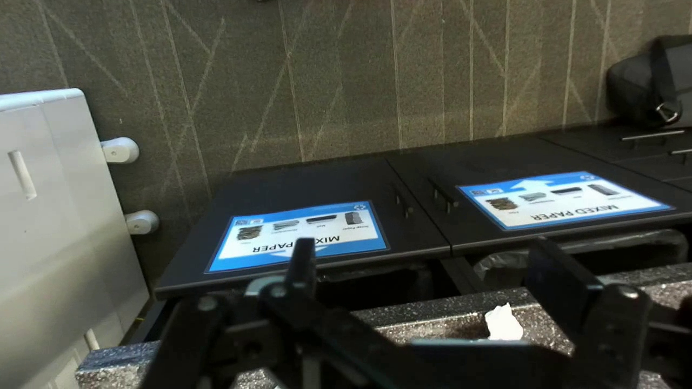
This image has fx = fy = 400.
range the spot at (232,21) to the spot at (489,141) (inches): 31.6
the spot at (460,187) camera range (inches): 33.4
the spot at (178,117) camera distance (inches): 45.8
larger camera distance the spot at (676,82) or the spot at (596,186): spot at (676,82)
